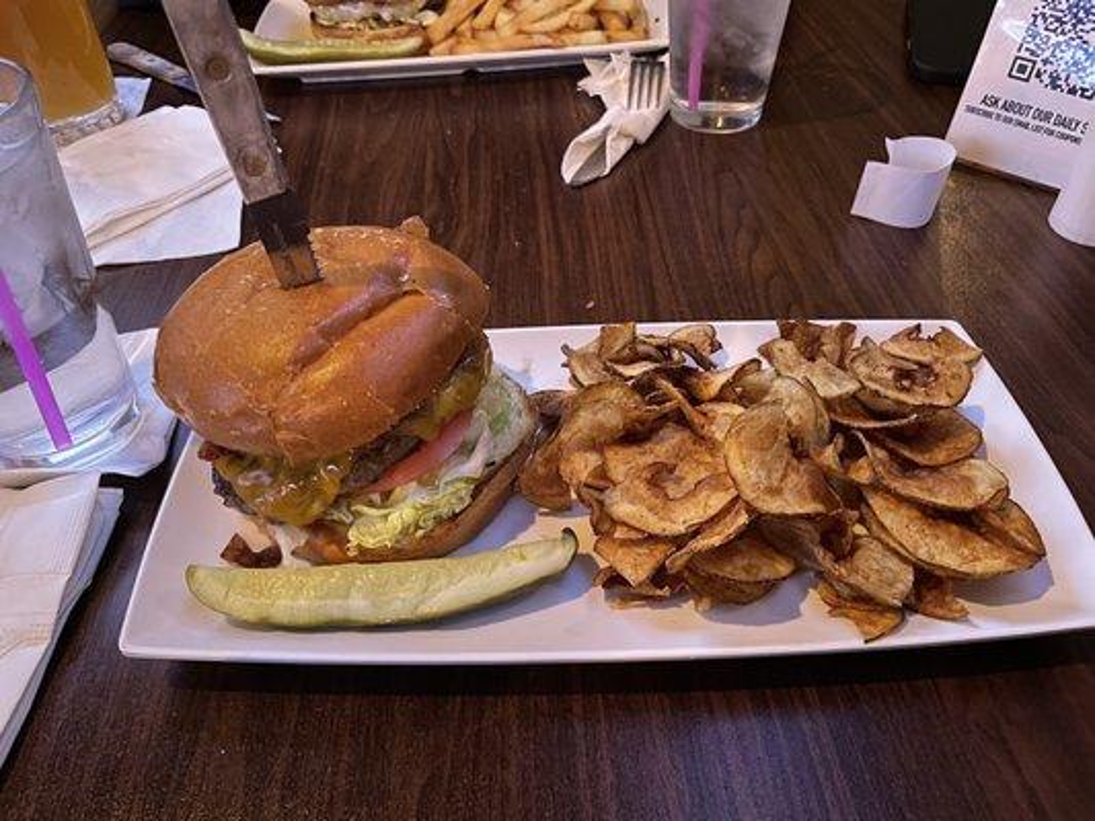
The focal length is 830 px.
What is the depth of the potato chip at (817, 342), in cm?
32.6
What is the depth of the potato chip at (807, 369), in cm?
29.7
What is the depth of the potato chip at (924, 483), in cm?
26.3
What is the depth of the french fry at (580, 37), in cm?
57.6
